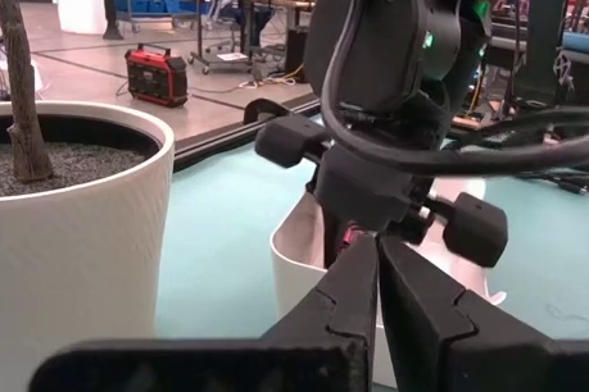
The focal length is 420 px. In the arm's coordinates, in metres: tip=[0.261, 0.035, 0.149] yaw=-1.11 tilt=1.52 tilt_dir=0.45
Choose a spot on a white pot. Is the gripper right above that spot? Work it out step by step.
White pot: pixel (45, 258)
Spot straight below the gripper: below the picture
Offset right in the picture ≈ -0.121 m
Offset up in the picture ≈ 0.046 m
Picture right, in the arm's axes = (cos(yaw), sin(yaw)) = (cos(-1.11), sin(-1.11)) = (0.445, -0.896)
Picture up, in the arm's axes = (-sin(yaw), cos(yaw)) = (0.896, 0.445)
Move = offset right × picture right + offset up × picture up = -0.121 × (0.445, -0.896) + 0.046 × (0.896, 0.445) = (-0.013, 0.129) m
Target = tip + move = (0.261, 0.035) + (-0.013, 0.129) = (0.248, 0.164) m
Length of the move = √((-0.013)² + 0.129²) = 0.130 m
Lined up (within 0.02 m)? 0.130 ≥ 0.02, so no
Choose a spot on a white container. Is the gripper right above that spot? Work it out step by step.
White container: pixel (295, 240)
Spot straight below the gripper: below the picture
Offset right in the picture ≈ -0.027 m
Offset up in the picture ≈ 0.177 m
Picture right, in the arm's axes = (cos(yaw), sin(yaw)) = (cos(-1.11), sin(-1.11)) = (0.445, -0.896)
Picture up, in the arm's axes = (-sin(yaw), cos(yaw)) = (0.896, 0.445)
Move = offset right × picture right + offset up × picture up = -0.027 × (0.445, -0.896) + 0.177 × (0.896, 0.445) = (0.147, 0.103) m
Target = tip + move = (0.261, 0.035) + (0.147, 0.103) = (0.408, 0.138) m
Length of the move = √(0.147² + 0.103²) = 0.179 m
Lined up (within 0.02 m)? 0.179 ≥ 0.02, so no
